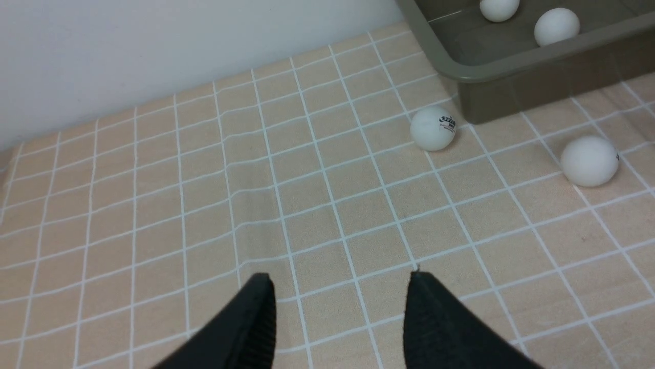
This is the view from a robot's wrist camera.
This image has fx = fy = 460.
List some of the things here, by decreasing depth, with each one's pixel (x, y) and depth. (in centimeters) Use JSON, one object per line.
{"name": "white ball", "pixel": [557, 24], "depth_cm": 42.8}
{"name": "white ball", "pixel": [433, 128], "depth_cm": 39.4}
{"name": "white ball", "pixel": [588, 161], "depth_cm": 34.7}

